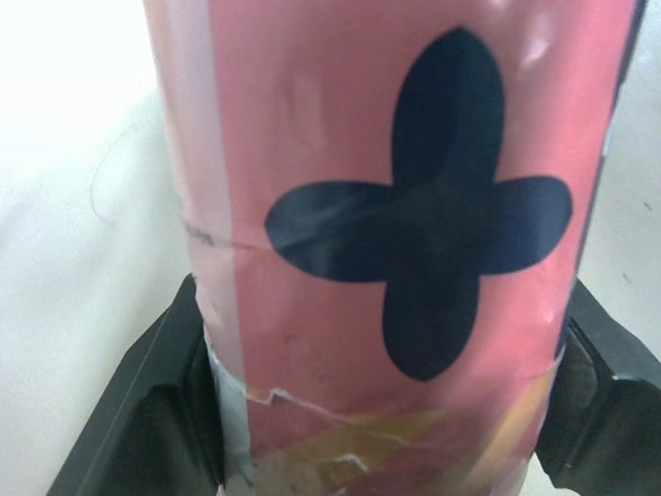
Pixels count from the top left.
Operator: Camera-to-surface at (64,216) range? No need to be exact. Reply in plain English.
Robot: The range from the camera to the surface at (64,216) is 190mm.
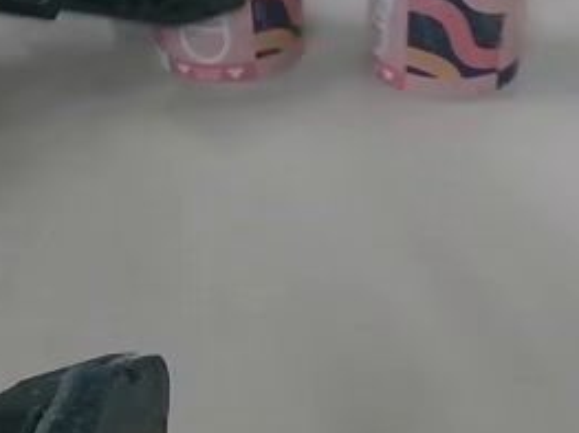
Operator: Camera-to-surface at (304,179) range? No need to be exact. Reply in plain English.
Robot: The range from the camera to the surface at (304,179) is 322mm.
